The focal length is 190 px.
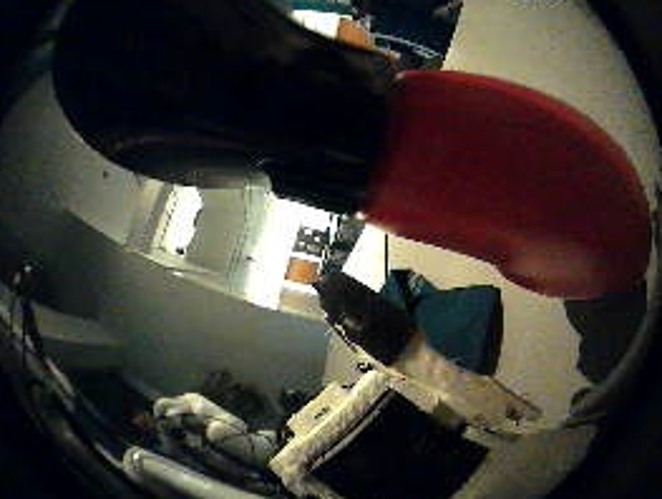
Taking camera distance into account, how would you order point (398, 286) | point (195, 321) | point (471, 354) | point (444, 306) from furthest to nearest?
1. point (195, 321)
2. point (398, 286)
3. point (444, 306)
4. point (471, 354)

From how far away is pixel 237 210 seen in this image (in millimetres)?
3709

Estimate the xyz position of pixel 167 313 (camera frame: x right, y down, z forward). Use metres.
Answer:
(-2.003, 0.860, 1.824)

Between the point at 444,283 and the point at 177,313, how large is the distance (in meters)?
2.687

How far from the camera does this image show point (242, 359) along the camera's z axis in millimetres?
1951

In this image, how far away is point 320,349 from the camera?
2.175 m

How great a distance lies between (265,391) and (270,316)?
37.99 inches

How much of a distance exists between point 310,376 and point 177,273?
211.7 cm

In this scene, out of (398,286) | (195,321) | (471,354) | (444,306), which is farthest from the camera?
(195,321)

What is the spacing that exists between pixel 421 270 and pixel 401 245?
0.151 m

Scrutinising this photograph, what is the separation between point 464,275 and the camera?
27.0cm

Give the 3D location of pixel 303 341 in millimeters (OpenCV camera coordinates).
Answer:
(-319, 1098, 2147)

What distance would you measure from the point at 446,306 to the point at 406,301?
0.091 meters

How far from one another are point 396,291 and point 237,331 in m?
2.214

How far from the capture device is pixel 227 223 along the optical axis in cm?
363.6

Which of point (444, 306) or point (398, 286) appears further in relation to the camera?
point (398, 286)

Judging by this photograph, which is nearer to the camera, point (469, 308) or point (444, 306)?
point (469, 308)

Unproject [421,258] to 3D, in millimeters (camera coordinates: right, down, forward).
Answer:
(211, 24, 421)

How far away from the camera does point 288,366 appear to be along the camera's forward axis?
2052 mm

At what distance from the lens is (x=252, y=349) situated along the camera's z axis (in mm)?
2003

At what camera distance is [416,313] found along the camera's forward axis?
325 millimetres

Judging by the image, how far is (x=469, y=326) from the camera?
7.77 inches
